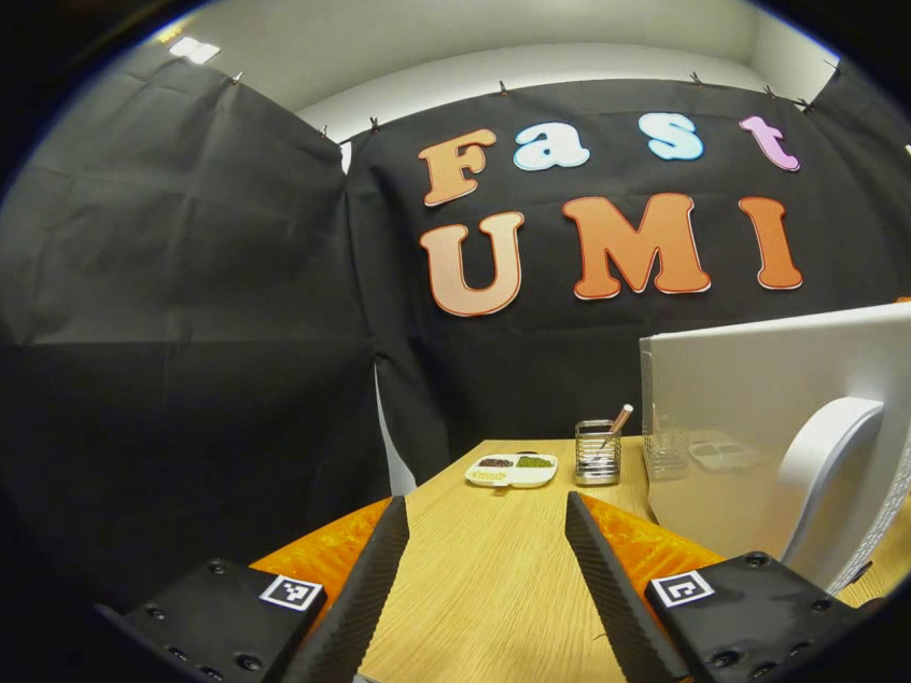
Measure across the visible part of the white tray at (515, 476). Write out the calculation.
Physical span ≈ 16.3 cm
Edges: (466, 470), (556, 470)
Span in the image = 556 − 466 = 90 px
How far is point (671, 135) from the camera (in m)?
0.726
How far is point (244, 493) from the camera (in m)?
0.554
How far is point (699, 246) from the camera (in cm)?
72.1
